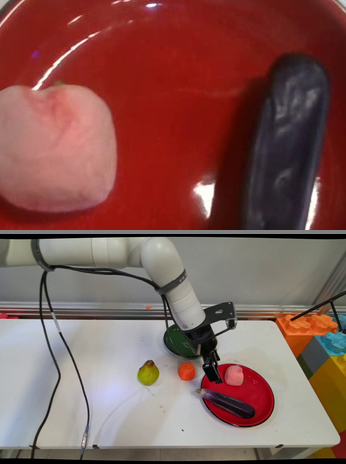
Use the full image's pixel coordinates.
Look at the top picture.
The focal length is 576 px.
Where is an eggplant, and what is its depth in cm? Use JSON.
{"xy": [279, 213], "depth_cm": 28.6}
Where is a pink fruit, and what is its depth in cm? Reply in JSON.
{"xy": [51, 149], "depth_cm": 26.5}
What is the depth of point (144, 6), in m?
0.35
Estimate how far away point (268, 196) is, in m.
0.29
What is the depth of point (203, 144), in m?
0.34
